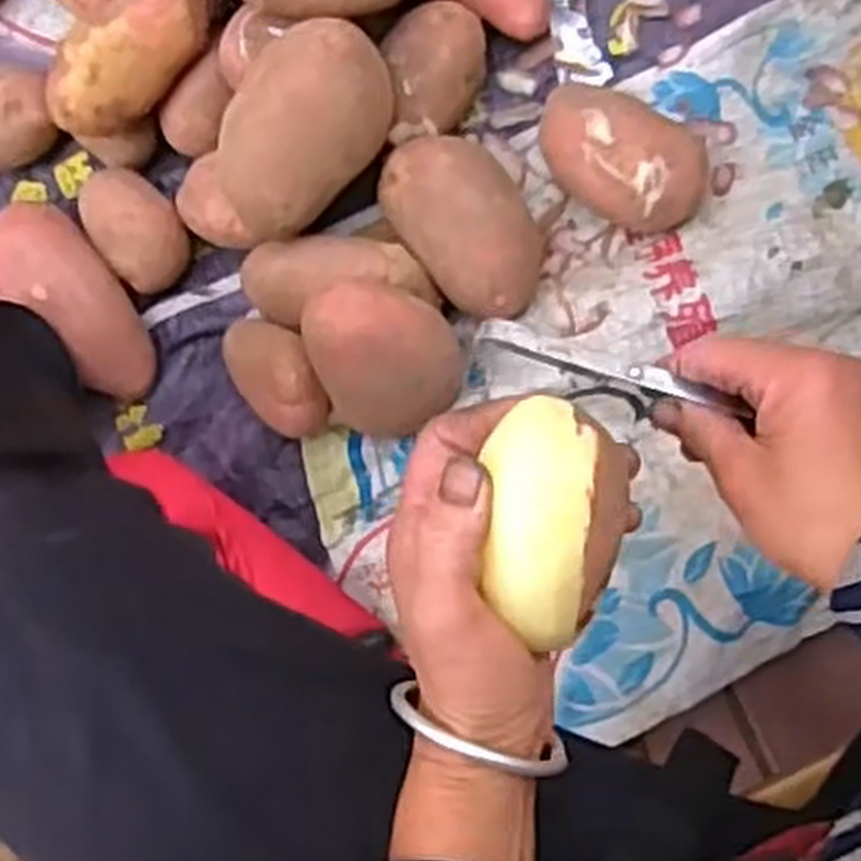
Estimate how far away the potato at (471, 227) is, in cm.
75.0
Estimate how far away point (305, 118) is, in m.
0.678
